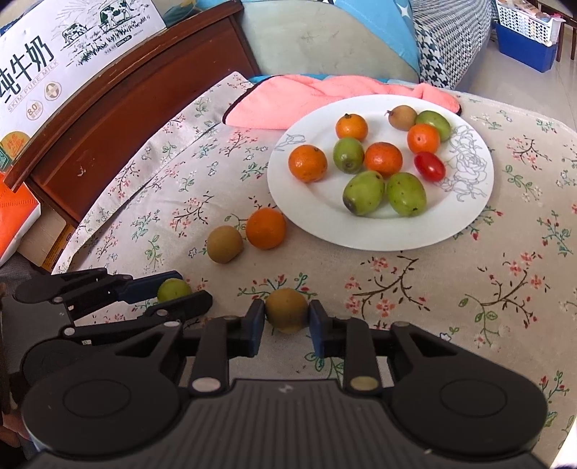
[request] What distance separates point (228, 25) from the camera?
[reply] Roughly 36.7 cm.
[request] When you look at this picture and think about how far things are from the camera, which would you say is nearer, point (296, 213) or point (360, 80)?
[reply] Point (296, 213).
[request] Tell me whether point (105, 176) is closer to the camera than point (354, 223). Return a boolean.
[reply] False
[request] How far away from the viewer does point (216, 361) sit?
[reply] Roughly 6.7 cm.
